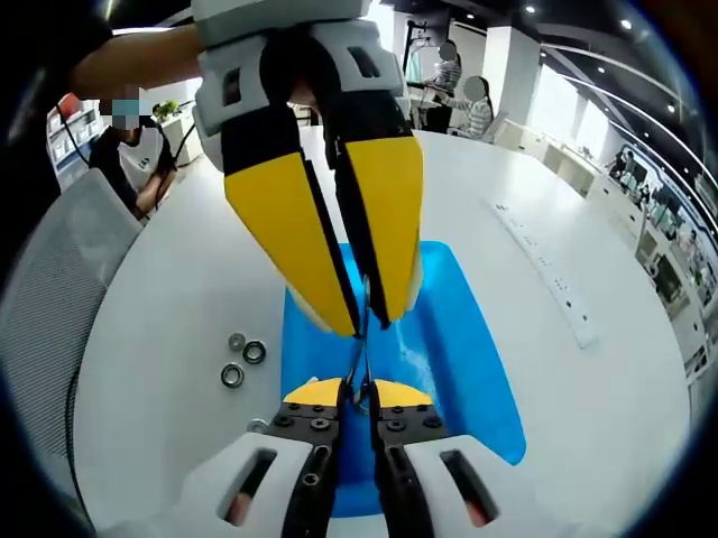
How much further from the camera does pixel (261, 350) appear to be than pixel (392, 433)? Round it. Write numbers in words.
Ten centimetres.
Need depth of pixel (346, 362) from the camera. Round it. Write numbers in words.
Sixteen centimetres.
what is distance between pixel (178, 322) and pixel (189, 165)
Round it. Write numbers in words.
Three hundred forty-two centimetres.
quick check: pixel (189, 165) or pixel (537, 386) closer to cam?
Pixel (537, 386).
